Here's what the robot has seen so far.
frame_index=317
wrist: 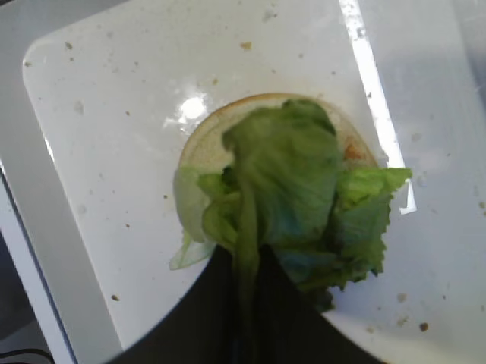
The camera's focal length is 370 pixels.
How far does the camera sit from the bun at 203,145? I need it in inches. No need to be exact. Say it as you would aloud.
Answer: Seven inches.
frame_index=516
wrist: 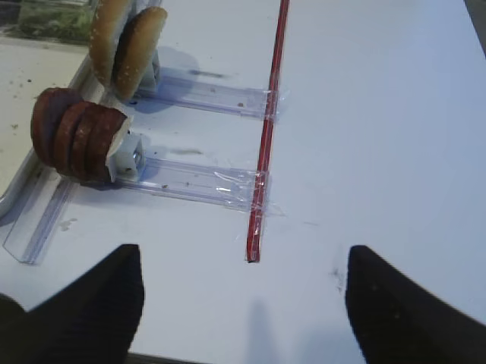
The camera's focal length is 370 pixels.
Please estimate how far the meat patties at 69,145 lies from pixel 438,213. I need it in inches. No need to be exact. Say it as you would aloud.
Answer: Thirteen inches.
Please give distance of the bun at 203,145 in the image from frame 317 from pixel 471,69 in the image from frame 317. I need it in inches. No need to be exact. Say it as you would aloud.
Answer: Five inches.
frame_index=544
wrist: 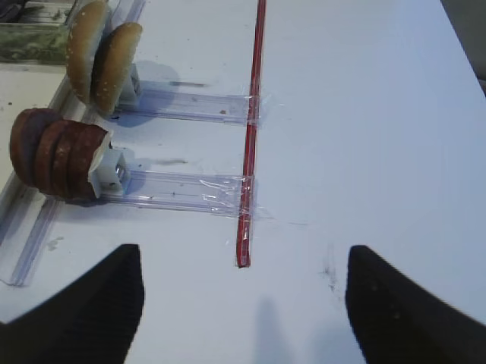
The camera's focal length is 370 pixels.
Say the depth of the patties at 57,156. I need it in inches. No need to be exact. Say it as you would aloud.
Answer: Eleven inches.
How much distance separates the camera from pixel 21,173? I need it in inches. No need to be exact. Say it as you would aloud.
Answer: Eleven inches.
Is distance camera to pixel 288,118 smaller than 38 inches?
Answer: Yes.
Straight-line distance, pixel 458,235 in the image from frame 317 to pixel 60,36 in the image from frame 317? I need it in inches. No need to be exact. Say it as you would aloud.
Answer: Eight inches.
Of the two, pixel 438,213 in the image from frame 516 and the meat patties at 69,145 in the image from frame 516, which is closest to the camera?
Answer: The meat patties at 69,145 in the image from frame 516.
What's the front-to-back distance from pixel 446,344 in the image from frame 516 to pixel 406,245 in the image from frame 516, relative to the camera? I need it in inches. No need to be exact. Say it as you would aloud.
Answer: Ten inches.
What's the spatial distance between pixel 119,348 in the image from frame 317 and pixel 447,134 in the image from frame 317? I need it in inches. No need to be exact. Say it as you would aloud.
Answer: Eight inches.
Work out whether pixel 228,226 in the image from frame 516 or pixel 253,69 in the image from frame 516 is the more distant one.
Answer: Pixel 253,69 in the image from frame 516.
